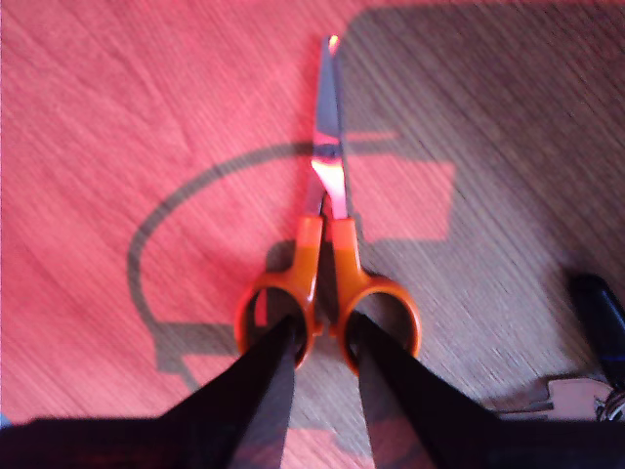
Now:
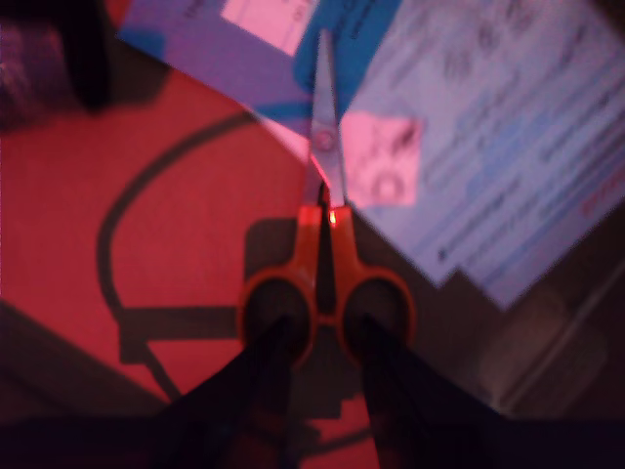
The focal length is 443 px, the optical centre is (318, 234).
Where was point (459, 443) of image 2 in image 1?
on the gripper
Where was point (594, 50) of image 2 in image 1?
out of view
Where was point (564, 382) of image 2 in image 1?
out of view
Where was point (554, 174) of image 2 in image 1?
out of view
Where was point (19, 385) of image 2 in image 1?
out of view
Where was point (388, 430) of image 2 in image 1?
on the gripper
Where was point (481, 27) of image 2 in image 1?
out of view
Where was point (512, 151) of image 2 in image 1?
out of view
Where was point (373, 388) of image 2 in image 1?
on the gripper
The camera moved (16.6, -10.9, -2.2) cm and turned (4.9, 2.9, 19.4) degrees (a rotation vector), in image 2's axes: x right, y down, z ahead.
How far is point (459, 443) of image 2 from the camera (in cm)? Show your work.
Match in image 1: it moves with the camera, so can't triangulate
Depth by eye ≈ 6.2 cm
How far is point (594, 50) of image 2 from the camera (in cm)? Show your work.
Match in image 1: out of view, so can't triangulate
Depth by eye ≈ 12.2 cm
